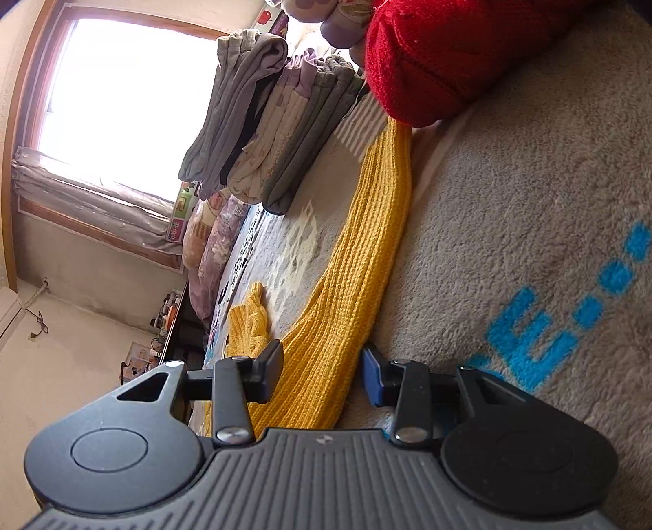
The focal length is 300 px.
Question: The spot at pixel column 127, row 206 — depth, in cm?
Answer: Around 155.5 cm

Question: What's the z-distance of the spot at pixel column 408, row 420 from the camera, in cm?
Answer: Around 6.1 cm

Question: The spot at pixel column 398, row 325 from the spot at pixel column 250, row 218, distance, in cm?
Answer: Around 103.6 cm

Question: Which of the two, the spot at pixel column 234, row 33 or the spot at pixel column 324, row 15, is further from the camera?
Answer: The spot at pixel column 234, row 33

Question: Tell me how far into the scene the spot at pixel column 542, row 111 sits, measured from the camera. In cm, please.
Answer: Around 8.3 cm

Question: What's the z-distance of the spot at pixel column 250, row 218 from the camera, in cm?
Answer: Around 109.8 cm

